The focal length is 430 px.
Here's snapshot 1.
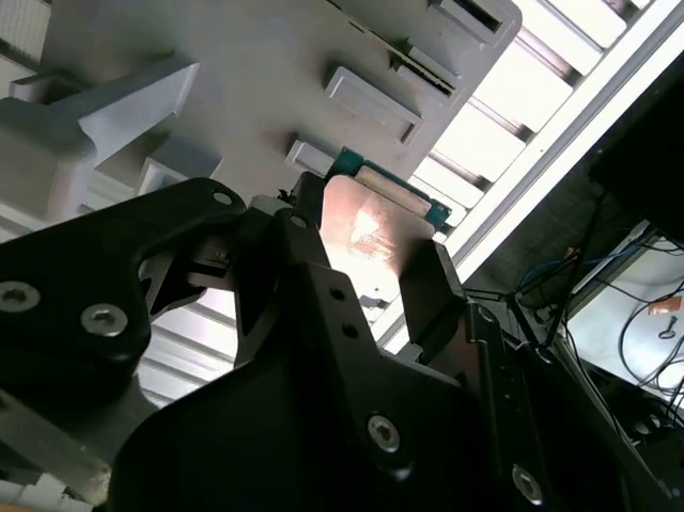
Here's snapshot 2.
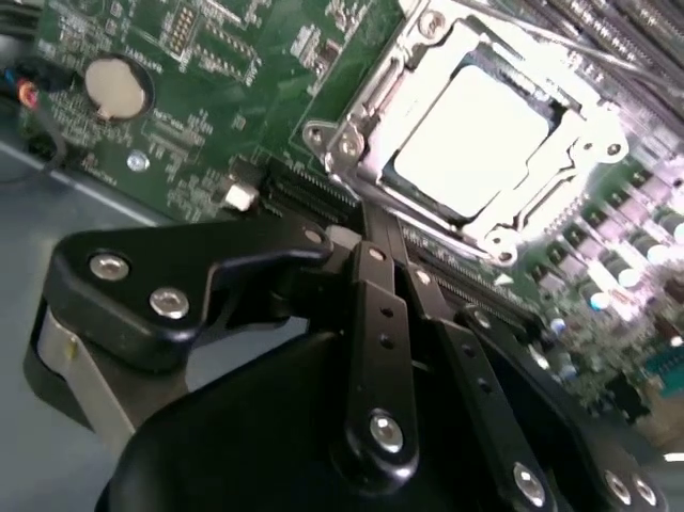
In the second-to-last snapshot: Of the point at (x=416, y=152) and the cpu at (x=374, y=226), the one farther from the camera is the point at (x=416, y=152).
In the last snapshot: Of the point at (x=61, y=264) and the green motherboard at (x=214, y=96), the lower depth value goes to the point at (x=61, y=264).
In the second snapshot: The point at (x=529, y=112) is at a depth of 14.0 cm.
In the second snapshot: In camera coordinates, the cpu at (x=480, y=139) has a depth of 14.6 cm.
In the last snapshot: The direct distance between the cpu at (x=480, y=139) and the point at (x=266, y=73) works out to 7.7 cm.
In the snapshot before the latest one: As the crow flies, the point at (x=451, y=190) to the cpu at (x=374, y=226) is 15.4 cm.
